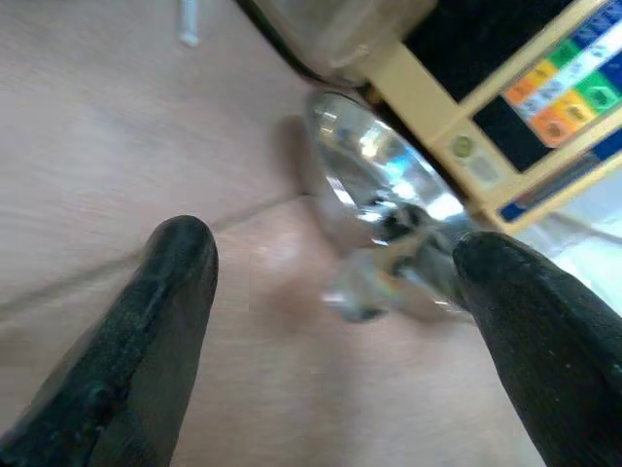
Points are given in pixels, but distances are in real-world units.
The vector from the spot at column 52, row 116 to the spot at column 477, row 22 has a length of 33.8 cm.
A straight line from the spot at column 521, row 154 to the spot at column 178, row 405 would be 36.6 cm long.
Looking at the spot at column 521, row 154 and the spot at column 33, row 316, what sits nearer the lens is the spot at column 33, row 316.
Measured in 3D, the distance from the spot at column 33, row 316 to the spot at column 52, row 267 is 1.4 cm.
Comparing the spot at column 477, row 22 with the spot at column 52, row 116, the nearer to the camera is the spot at column 52, row 116.
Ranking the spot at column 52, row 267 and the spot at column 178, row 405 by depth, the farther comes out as the spot at column 52, row 267.
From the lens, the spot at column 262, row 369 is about 12.1 cm away.
